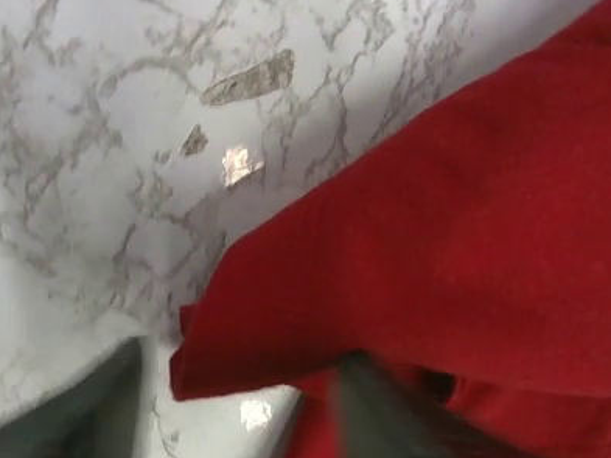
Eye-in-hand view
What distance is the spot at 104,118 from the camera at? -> 14.6 centimetres
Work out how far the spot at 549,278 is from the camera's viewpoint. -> 16.2 centimetres
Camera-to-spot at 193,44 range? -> 15.1 centimetres
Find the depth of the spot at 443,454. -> 7.8 centimetres
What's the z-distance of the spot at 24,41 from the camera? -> 13.6 centimetres
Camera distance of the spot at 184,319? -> 16.4 centimetres
